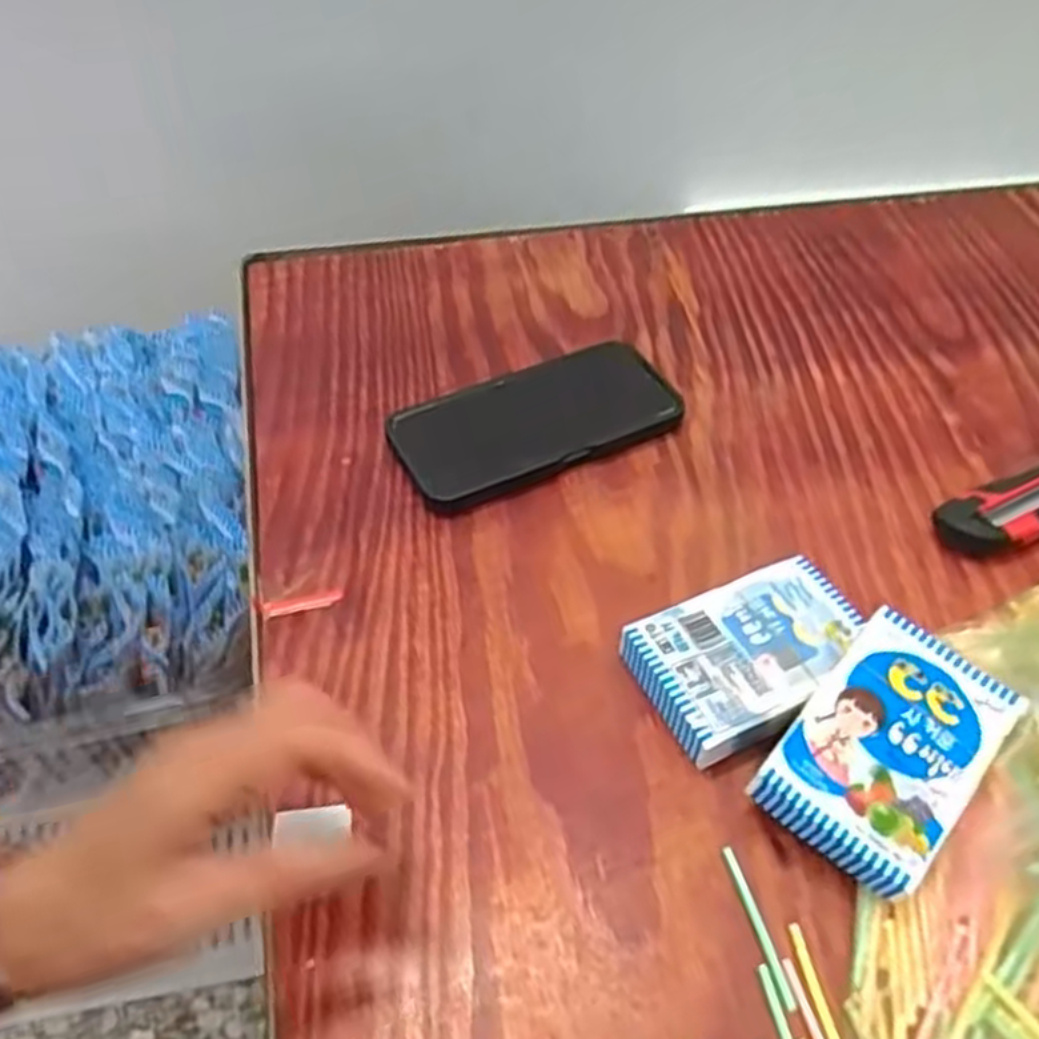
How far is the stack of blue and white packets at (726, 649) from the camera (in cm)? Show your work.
Edge pixels: (652, 704), (854, 607)
Real size ≈ 10.5 cm
Size in the image = √((854 - 652)² + (704 - 607)²) = 224 px
Focal length ≈ 950 px
Depth = focal length · real size / size in the image = 950 · 10.5 / 224 = 44.5 cm
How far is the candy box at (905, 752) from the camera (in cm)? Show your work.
Edge pixels: (959, 654), (820, 853)
Real size ≈ 10.2 cm
Size in the image = √((959 - 820)² + (853 - 654)²) = 243 px
Depth = focal length · real size / size in the image = 950 · 10.2 / 243 = 39.9 cm
